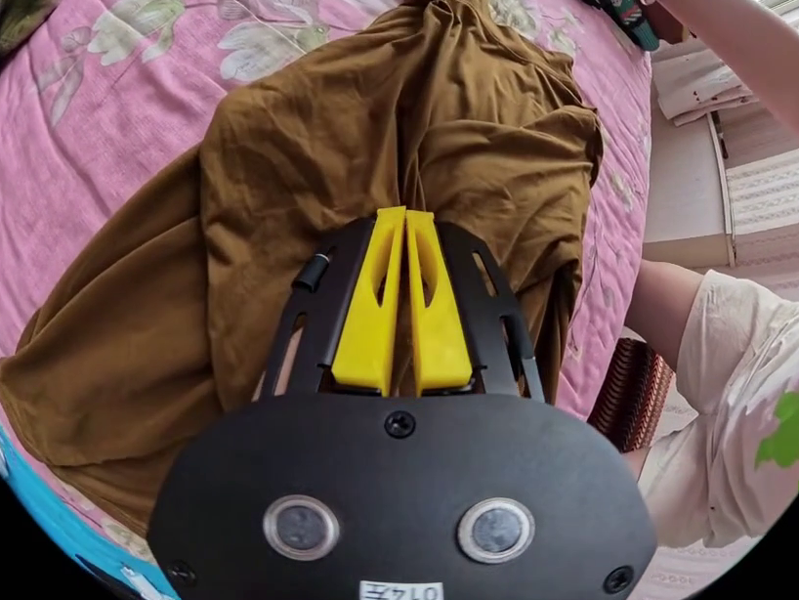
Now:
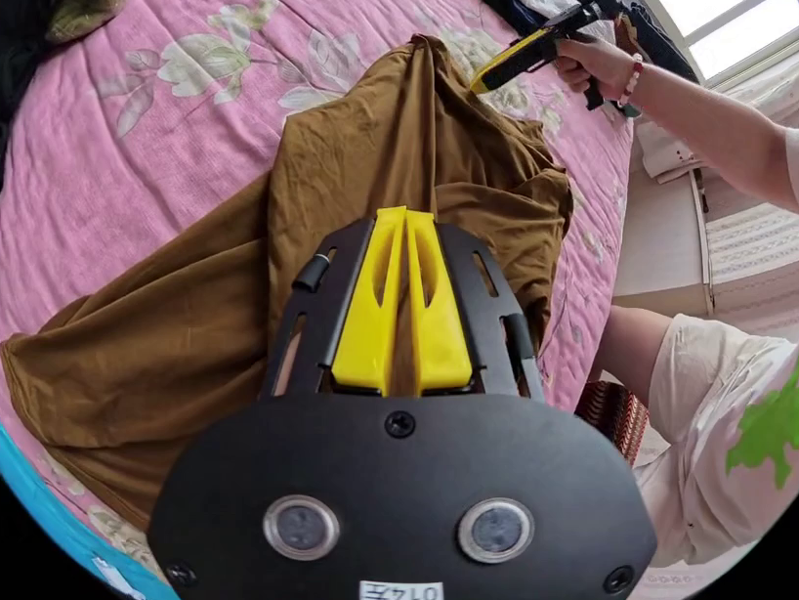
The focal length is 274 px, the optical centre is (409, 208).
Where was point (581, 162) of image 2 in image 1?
[603, 95]
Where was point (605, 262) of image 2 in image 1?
[634, 210]
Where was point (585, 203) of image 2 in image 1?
[611, 142]
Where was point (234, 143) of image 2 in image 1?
[164, 102]
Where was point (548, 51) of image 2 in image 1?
moved
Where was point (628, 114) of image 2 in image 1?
[645, 47]
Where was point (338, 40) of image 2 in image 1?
out of view
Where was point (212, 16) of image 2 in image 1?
out of view
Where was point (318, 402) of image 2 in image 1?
on the gripper
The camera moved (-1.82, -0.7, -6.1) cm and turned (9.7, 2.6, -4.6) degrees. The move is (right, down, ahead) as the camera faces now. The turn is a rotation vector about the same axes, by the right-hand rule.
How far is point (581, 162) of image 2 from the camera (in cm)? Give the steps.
In image 1: (603, 95)
Lens distortion: too large to triangulate
Estimated depth ≈ 44.2 cm
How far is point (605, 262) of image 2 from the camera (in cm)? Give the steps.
In image 1: (634, 210)
Lens distortion: too large to triangulate
Estimated depth ≈ 39.7 cm
